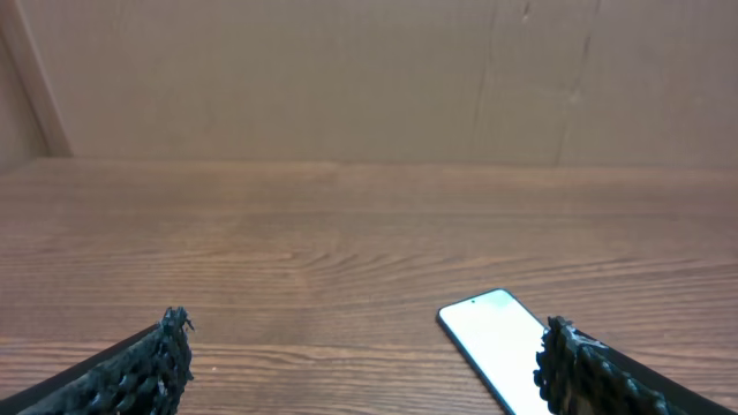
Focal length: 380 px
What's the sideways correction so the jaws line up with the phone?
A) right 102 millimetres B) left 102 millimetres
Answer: A) right 102 millimetres
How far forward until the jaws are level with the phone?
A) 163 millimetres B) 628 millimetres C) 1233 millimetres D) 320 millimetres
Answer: A) 163 millimetres
